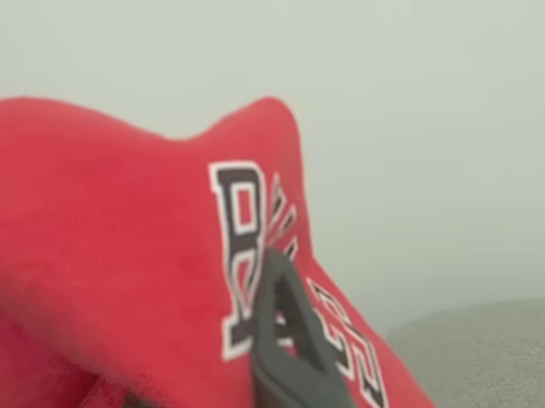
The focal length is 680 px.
The actual distance between pixel (x=417, y=325) and pixel (x=111, y=51) is close to 43.0 cm.
The estimated depth of pixel (x=385, y=313) from the camera is 83.0 cm.
Between pixel (x=542, y=261) and pixel (x=523, y=334), the one closer to the camera is pixel (x=523, y=334).
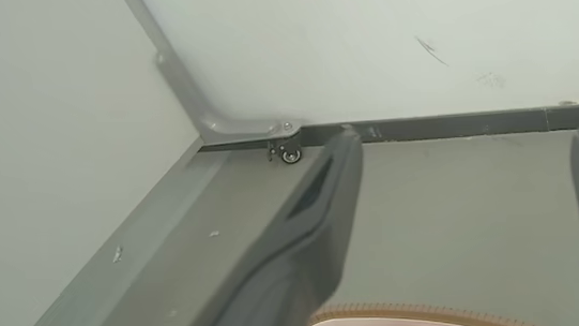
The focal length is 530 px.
The actual distance between pixel (x=263, y=18) and pixel (x=420, y=69) is close to 28.0 cm.
The estimated depth of pixel (x=379, y=201) from the camera is 90.0 cm.
Between pixel (x=420, y=69) and pixel (x=578, y=75), the one closer to the camera is pixel (x=578, y=75).
